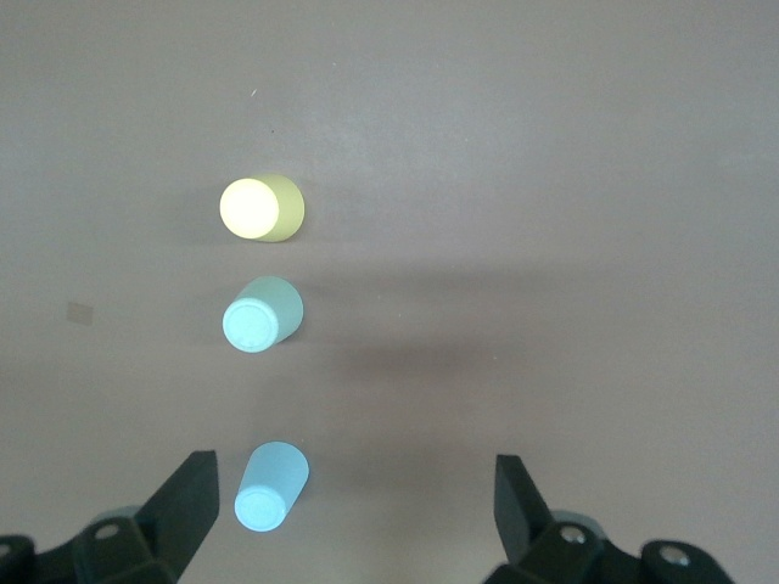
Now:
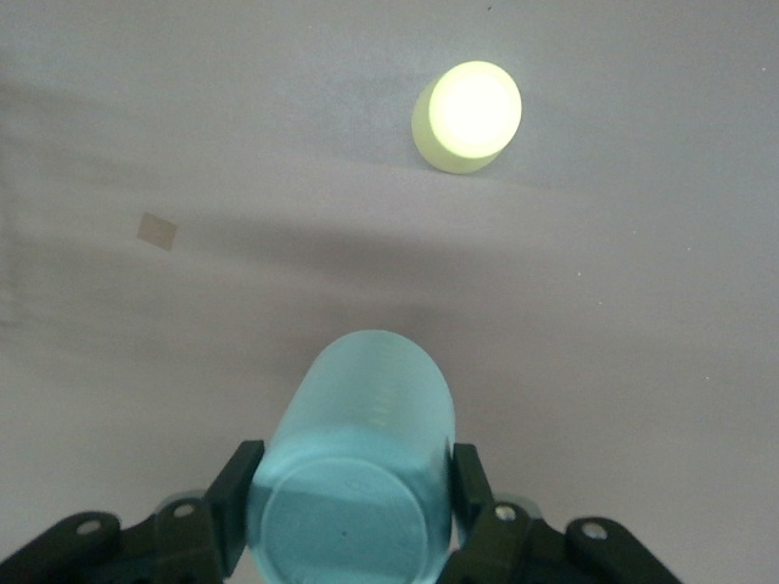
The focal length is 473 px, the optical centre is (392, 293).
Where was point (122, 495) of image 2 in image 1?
[83, 515]
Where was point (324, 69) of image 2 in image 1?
[172, 188]
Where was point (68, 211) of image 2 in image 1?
[16, 309]
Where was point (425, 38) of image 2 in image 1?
[234, 157]
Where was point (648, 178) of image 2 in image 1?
[408, 223]
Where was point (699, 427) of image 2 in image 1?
[498, 396]
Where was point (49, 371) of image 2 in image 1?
[17, 427]
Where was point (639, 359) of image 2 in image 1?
[439, 352]
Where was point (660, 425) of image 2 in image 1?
[468, 399]
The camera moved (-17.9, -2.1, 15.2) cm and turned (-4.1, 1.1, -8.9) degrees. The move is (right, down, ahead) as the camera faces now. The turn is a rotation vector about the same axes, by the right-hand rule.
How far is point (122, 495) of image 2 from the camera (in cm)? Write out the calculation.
Match in image 1: (83, 515)
Lens distortion: small
Without the rotation = (83, 515) rotated by (4.1, -1.1, 8.9) degrees = (51, 428)
Shift in x = 51 - 122 = -71 px
Pixels from centre = 51 - 392 = -341 px
Depth = (focal length · move right - pixels from centre · move ahead) / shift = (473 · (-17.9) - (-341) · 15.2) / (-71) = (-8466.7 - (-5183.2)) / (-71) = -3283.5 / (-71) = 46.2 cm
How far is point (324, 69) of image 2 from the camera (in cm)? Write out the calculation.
Match in image 1: (172, 188)
Lens distortion: small
Without the rotation = (172, 188) rotated by (4.1, -1.1, 8.9) degrees = (178, 116)
Shift in x = 178 - 324 = -146 px
Pixels from centre = 178 - 392 = -214 px
Depth = (focal length · move right - pixels from centre · move ahead) / shift = (473 · (-17.9) - (-214) · 15.2) / (-146) = (-8466.7 - (-3252.8)) / (-146) = -5213.9 / (-146) = 35.7 cm
